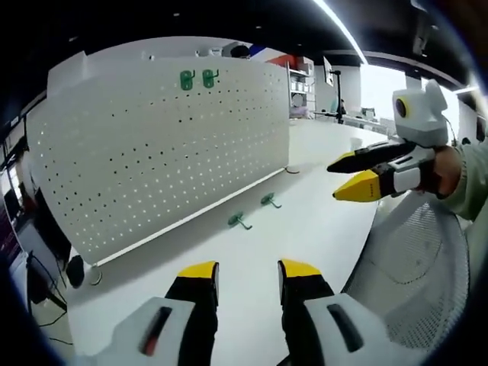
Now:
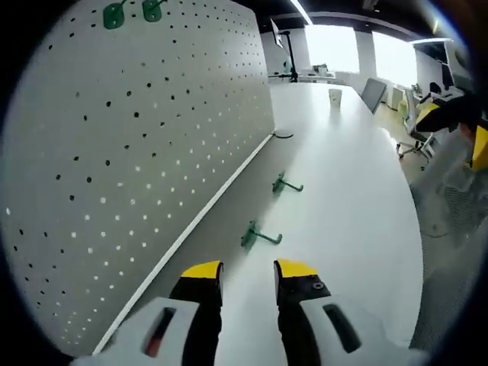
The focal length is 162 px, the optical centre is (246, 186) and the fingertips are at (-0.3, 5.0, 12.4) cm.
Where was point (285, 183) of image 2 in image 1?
[271, 201]
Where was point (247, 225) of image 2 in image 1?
[237, 216]
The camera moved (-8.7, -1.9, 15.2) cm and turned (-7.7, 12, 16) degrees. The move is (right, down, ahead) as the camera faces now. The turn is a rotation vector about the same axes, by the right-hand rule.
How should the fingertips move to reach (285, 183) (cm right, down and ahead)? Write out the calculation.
Same point in image 1: (271, 201)
Lens distortion: small
Corrected for the turn = (271, 201) rotated by (7.7, -12, -16) degrees = (237, 177)
Parallax in x = 237 - 285 = -48 px
Pixels from centre = 237 - 246 = -9 px
Depth = (focal length * move right - pixels from centre * move ahead) / parallax = (162 * (-8.7) - (-9) * 15.2) / (-48) = (-1409.4 - (-136.8)) / (-48) = -1272.6 / (-48) = 26.5 cm
Right of the camera = (x - centre x) * depth / focal length = (285 - 246) * 26.5 / 162 = 6.4 cm
Down from the camera = (y - centre y) * depth / focal length = (183 - 186) * 26.5 / 162 = -0.5 cm
From the fingertips = (right, down, depth) - fingertips = (6.4, -0.5, 26.5) - (-0.3, 5.0, 12.4) = (6.7, -5.5, 14.1) cm
Is that point where the fingertips would close? no
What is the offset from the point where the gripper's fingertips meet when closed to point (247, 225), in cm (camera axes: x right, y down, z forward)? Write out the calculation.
Same point in image 1: (237, 216)
Lens distortion: small
Corrected for the turn = (237, 216) rotated by (7.7, -12, -16) degrees = (209, 201)
Parallax in x = 209 - 247 = -38 px
Pixels from centre = 209 - 246 = -37 px
Depth = (focal length * move right - pixels from centre * move ahead) / parallax = (162 * (-8.7) - (-37) * 15.2) / (-38) = (-1409.4 - (-562.4)) / (-38) = -847 / (-38) = 22.3 cm
Right of the camera = (x - centre x) * depth / focal length = (247 - 246) * 22.3 / 162 = 0.1 cm
Down from the camera = (y - centre y) * depth / focal length = (225 - 186) * 22.3 / 162 = 5.4 cm
From the fingertips = (right, down, depth) - fingertips = (0.1, 5.4, 22.3) - (-0.3, 5.0, 12.4) = (0.4, 0.4, 9.9) cm
Is that point where the fingertips would close? no
